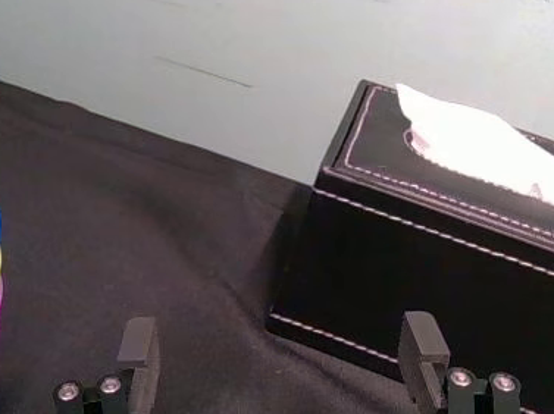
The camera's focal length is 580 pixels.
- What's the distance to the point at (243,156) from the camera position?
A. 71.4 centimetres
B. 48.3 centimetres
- A.
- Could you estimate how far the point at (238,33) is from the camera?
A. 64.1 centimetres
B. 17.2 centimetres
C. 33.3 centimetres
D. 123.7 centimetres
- A.
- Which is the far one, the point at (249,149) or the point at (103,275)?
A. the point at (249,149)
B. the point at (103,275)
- A.
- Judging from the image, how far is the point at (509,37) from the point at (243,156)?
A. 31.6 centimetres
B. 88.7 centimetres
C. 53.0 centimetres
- A.
